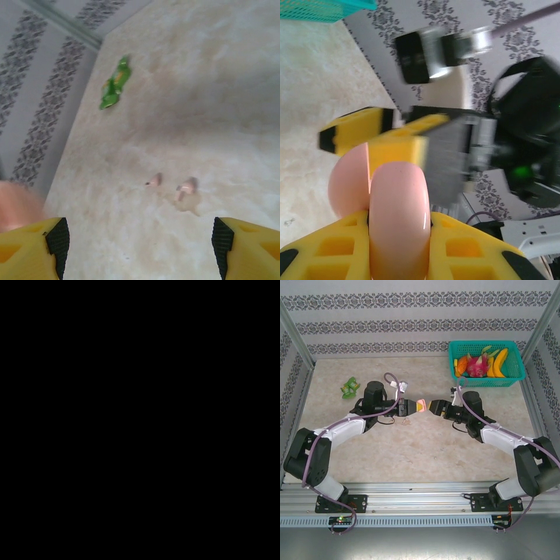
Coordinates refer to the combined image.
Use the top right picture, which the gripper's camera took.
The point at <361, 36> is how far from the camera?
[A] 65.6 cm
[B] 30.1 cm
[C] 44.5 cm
A

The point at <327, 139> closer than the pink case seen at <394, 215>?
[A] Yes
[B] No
B

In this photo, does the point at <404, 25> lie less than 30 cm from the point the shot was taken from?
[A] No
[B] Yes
A

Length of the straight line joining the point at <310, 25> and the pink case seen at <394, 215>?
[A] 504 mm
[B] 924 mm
A

